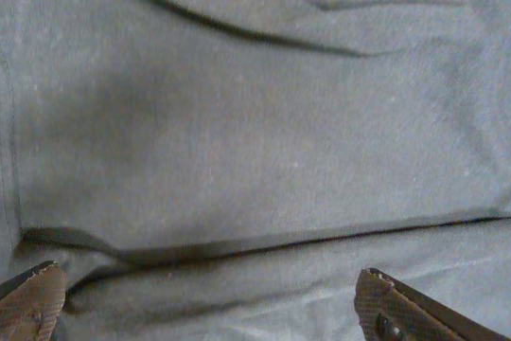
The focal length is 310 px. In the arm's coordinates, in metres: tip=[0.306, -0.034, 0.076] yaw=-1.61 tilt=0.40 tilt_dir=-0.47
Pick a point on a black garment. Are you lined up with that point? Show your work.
Black garment: at (209, 131)
Spot straight below the gripper: (184, 215)
Error right in the picture: about 0.014 m
Error up in the picture: about 0.049 m
Picture right, in the arm's axes = (cos(yaw), sin(yaw)) = (cos(-1.61), sin(-1.61)) = (-0.039, -0.999)
Picture up, in the arm's axes = (-sin(yaw), cos(yaw)) = (0.999, -0.039)
Move = error right * picture right + error up * picture up = 0.014 * (-0.039, -0.999) + 0.049 * (0.999, -0.039) = (0.048, -0.016) m
Goal = tip + move = (0.306, -0.034) + (0.048, -0.016) = (0.354, -0.050) m
Distance to move = sqrt(0.048^2 + (-0.016)^2) = 0.051 m
Lined up (within 0.02 m)? 0.051 >= 0.02, so no
